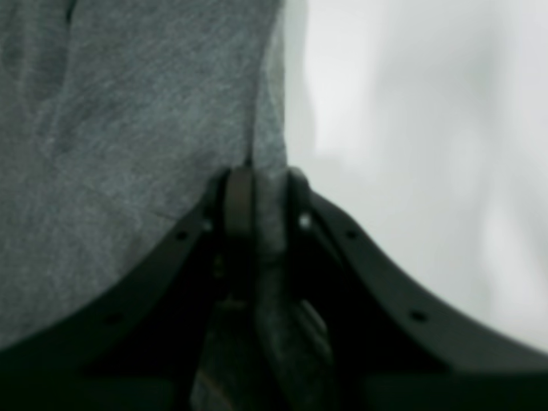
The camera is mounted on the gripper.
Please identify which of pixel (266, 295) and pixel (99, 65) is nearest the camera. Tell me briefly. pixel (266, 295)
What distance is pixel (200, 125) from the camera at? Answer in a sentence. The depth is 12.5cm.
At what distance from the camera does pixel (533, 29) appear? Tell me briefly. Roughly 12.6cm.
Now find how far pixel (78, 289) is from pixel (200, 125). Answer in a sentence. It comes to 8.1cm.
